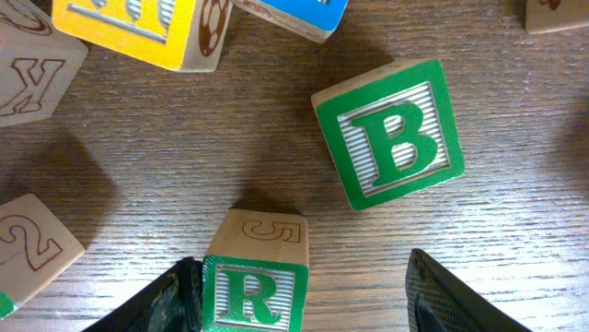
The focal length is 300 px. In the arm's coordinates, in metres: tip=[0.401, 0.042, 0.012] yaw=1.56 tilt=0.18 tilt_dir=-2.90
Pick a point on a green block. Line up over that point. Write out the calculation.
Green block: at (254, 290)
Where the gripper would land: (291, 272)
Error right in the image ≈ -0.010 m
Error up in the image ≈ 0.001 m
Image right, in the arm's axes = (cos(yaw), sin(yaw)) = (cos(1.56), sin(1.56)) = (0.011, 1.000)
Image up, in the arm's axes = (-sin(yaw), cos(yaw)) = (-1.000, 0.011)
Move = error right × image right + error up × image up = -0.010 × (0.011, 1.000) + 0.001 × (-1.000, 0.011) = (-0.001, -0.010) m
Target = tip + move = (0.401, 0.042) + (-0.001, -0.010) = (0.400, 0.032) m
Distance to move = √((-0.001)² + (-0.010)²) = 0.010 m
Already lined up (within 0.02 m)? 0.010 < 0.02, so yes
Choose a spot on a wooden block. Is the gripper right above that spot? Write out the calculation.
Wooden block: at (41, 248)
Where the gripper would land: (291, 272)
Error right in the image ≈ -0.089 m
Error up in the image ≈ 0.000 m
Image right, in the arm's axes = (cos(yaw), sin(yaw)) = (cos(1.56), sin(1.56)) = (0.011, 1.000)
Image up, in the arm's axes = (-sin(yaw), cos(yaw)) = (-1.000, 0.011)
Move = error right × image right + error up × image up = -0.089 × (0.011, 1.000) + 0.000 × (-1.000, 0.011) = (-0.001, -0.089) m
Target = tip + move = (0.401, 0.042) + (-0.001, -0.089) = (0.400, -0.047) m
Distance to move = √((-0.001)² + (-0.089)²) = 0.089 m
Lined up (within 0.02 m)? 0.089 ≥ 0.02, so no
